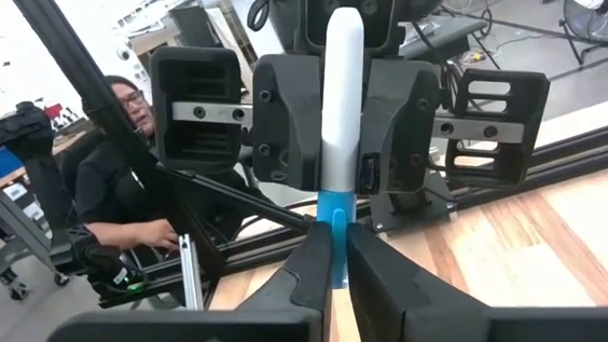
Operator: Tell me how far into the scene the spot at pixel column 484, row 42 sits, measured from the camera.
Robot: 3.463 m
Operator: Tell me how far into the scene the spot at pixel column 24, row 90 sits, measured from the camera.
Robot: 3.853 m
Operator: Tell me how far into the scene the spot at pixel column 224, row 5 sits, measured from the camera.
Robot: 4.113 m
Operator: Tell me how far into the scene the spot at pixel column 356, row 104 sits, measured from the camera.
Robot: 0.103 m
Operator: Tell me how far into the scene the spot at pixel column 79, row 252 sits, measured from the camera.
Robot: 0.653 m
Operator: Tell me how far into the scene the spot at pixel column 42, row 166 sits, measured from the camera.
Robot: 0.726 m
